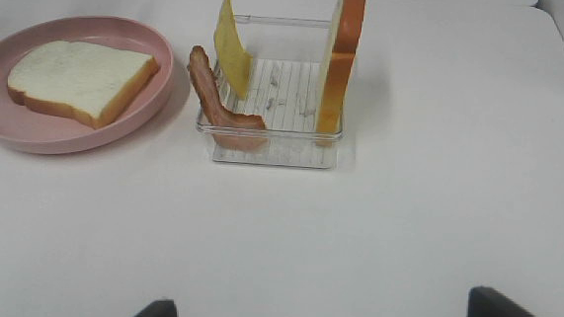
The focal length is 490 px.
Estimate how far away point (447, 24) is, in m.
0.64
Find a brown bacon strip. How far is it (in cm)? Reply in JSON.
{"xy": [201, 73], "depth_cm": 43.9}
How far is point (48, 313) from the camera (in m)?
0.37
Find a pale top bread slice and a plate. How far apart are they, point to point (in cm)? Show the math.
Pale top bread slice: at (82, 81), depth ≈ 50.5 cm
Plate: at (27, 130), depth ≈ 49.0 cm
Offset across the image ≈ 7.0 cm
Depth offset = 50.5 - 49.0 = 1.5 cm
Distance = √(offset across the image² + depth offset²) = √(7.0² + 1.5²) = 7.2 cm
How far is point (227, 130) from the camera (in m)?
0.45
